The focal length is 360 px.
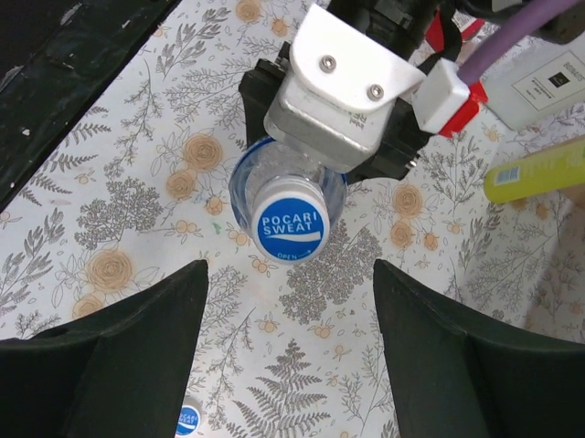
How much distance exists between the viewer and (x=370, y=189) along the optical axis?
0.412 metres

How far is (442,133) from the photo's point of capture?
0.125 meters

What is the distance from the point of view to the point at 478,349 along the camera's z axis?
65 mm

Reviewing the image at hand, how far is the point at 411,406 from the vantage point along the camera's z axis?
102mm

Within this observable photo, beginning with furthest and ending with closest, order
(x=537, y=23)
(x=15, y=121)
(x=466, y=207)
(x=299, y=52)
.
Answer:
(x=466, y=207) → (x=15, y=121) → (x=299, y=52) → (x=537, y=23)

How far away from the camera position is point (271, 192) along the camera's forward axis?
5.16 inches

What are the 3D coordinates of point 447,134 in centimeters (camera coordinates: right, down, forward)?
(5.4, -3.1, 12.5)

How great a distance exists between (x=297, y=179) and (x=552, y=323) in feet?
1.557

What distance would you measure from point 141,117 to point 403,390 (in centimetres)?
35.3

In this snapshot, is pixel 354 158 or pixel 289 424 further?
pixel 289 424

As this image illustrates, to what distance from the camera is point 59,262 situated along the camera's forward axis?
0.331 m

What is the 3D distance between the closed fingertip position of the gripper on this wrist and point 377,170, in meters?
0.086

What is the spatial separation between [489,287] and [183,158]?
0.387 m

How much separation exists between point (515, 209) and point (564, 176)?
0.358ft

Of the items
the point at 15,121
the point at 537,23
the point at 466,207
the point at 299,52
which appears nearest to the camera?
the point at 537,23

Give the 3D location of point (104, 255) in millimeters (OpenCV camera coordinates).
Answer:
(-179, 31, 340)

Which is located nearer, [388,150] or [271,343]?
[388,150]

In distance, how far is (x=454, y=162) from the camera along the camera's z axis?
1.456ft

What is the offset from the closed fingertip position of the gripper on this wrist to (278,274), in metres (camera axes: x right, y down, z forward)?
(-0.014, 0.034, 0.227)

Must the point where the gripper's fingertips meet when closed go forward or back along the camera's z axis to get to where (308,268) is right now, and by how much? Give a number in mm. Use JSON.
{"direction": "forward", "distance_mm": 235}

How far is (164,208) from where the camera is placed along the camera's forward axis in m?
0.357

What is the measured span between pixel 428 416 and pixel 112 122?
1.222 feet

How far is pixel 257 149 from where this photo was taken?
0.168 metres

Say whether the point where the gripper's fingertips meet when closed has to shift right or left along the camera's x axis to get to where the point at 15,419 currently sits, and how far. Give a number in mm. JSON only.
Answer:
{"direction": "left", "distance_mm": 39}

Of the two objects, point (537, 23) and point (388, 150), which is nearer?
point (537, 23)

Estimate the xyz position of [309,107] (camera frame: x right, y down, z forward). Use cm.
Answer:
(0.6, -4.0, 12.5)

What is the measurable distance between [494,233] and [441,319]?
0.420 metres
